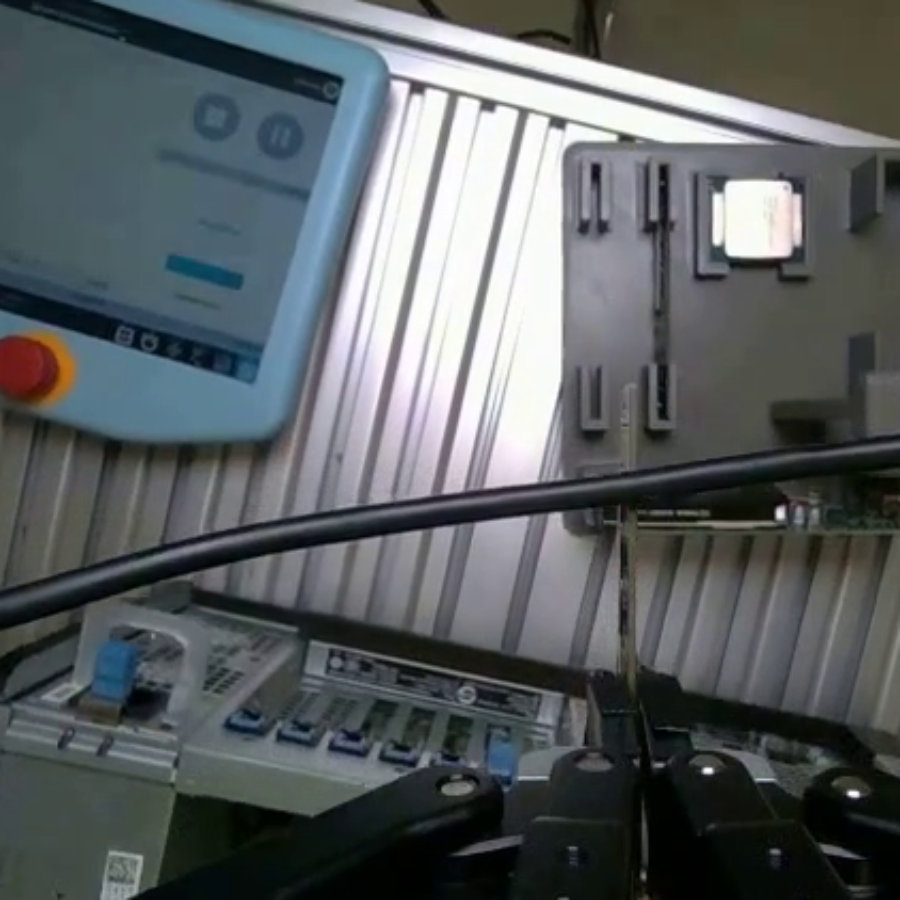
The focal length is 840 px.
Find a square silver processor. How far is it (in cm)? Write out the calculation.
Position in the image: (756, 214)
Edge pixels: (713, 219), (802, 219)
Apparent size = 802 - 713 = 89 px
Physical size ~ 5.0 cm
Depth = focal length * physical size / apparent size = 840 * 5.0 / 89 = 47.2 cm
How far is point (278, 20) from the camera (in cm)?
46.4
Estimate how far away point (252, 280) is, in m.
0.426
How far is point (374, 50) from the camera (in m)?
0.428
